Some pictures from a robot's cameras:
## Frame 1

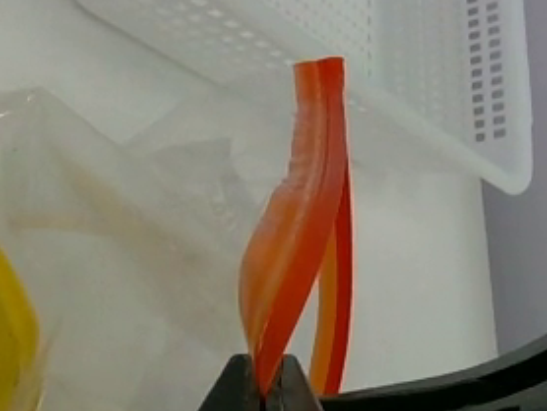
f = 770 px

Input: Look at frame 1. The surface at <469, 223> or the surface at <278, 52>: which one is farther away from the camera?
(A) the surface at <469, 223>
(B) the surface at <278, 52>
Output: A
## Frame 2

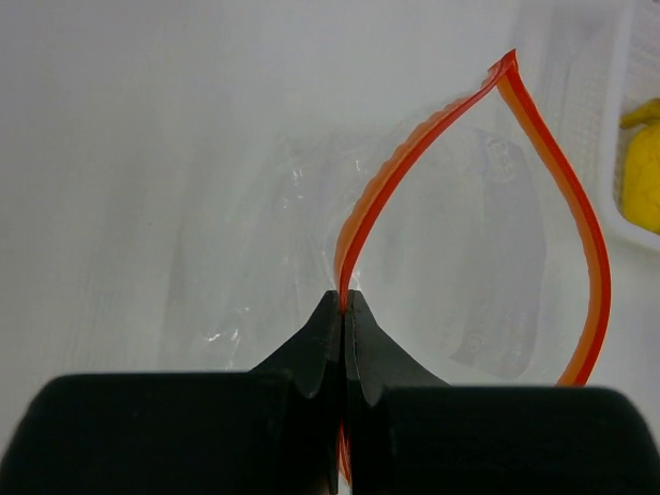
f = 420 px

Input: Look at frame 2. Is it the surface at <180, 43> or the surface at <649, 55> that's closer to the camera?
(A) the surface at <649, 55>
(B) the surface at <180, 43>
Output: B
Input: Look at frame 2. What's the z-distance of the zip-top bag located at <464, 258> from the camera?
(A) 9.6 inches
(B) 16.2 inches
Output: B
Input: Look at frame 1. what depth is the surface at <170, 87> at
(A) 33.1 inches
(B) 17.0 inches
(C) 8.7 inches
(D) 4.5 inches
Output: B
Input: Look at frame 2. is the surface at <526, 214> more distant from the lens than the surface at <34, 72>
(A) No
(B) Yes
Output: B
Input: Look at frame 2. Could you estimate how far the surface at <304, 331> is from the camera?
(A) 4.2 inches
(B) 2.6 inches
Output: A
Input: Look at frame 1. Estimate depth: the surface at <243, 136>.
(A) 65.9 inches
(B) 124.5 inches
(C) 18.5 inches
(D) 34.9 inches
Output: C
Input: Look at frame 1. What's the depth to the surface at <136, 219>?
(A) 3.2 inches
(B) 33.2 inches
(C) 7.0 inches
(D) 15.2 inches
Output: D
